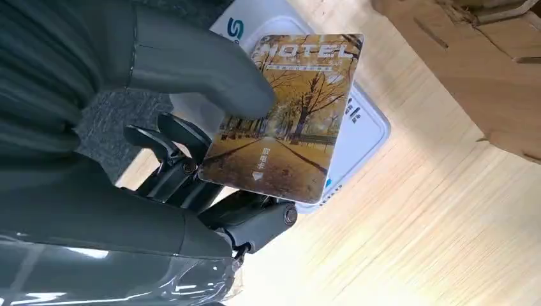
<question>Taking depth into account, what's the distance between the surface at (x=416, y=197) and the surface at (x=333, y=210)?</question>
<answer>80 millimetres</answer>
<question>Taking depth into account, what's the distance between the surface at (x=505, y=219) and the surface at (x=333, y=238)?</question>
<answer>184 millimetres</answer>
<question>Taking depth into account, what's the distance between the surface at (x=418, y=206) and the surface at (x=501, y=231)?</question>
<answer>110 millimetres</answer>
